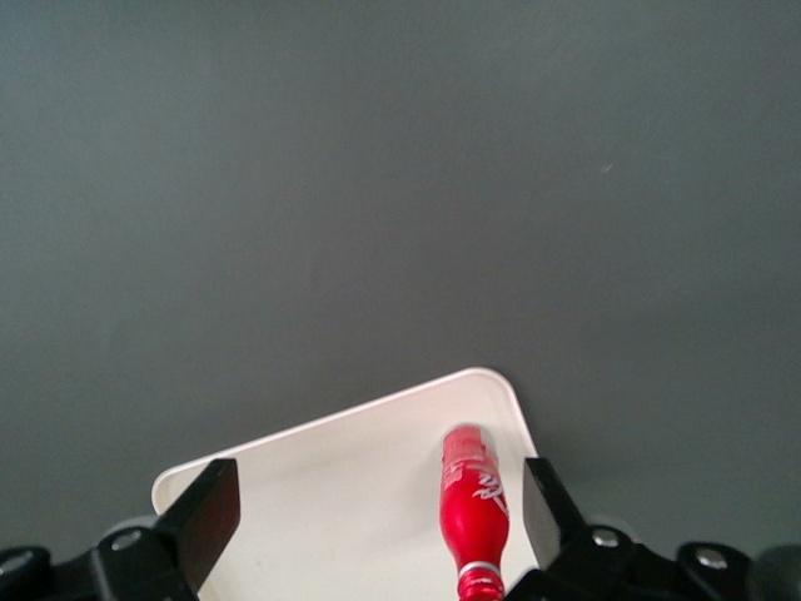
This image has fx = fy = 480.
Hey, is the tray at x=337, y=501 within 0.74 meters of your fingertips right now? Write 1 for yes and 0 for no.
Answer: 1
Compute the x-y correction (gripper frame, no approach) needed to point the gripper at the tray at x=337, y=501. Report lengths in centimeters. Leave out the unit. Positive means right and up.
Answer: (-5.7, -17.2)
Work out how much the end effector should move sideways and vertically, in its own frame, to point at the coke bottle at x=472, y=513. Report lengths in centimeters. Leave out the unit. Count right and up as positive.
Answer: (+4.8, -8.5)
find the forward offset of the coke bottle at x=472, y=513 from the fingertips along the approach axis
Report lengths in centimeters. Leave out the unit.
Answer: 11.4
